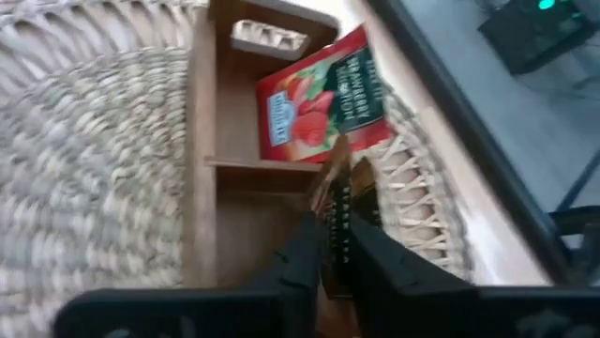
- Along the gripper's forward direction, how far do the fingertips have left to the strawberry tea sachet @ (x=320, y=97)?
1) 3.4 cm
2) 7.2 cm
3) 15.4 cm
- 2
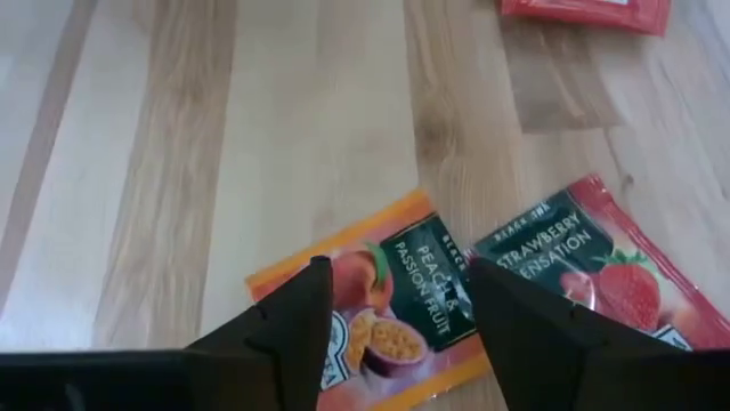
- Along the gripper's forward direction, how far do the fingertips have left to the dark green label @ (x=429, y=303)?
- 1.4 cm
